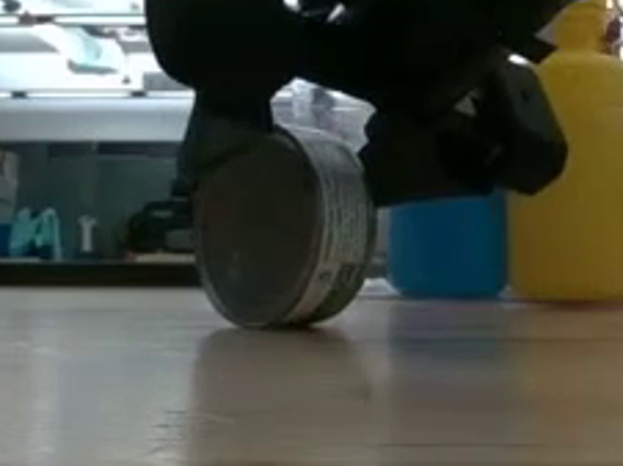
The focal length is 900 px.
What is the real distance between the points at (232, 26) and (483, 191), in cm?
14.6
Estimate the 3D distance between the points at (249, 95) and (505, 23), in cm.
8.7
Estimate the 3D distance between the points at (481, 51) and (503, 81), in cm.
7.1
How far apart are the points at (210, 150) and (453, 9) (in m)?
0.109
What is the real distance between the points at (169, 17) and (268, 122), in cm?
5.3
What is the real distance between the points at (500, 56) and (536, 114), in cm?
6.9
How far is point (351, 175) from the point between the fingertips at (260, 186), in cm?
4.2
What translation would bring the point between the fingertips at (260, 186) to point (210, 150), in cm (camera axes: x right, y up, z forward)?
-1.5, 1.6, -5.8
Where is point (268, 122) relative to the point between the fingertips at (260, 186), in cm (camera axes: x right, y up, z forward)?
0.8, 2.6, -8.2
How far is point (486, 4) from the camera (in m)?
0.289
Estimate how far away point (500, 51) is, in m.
0.306
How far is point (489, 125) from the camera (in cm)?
38.3
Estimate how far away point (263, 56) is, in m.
0.288
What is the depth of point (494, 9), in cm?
29.0
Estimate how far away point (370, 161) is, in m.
0.400
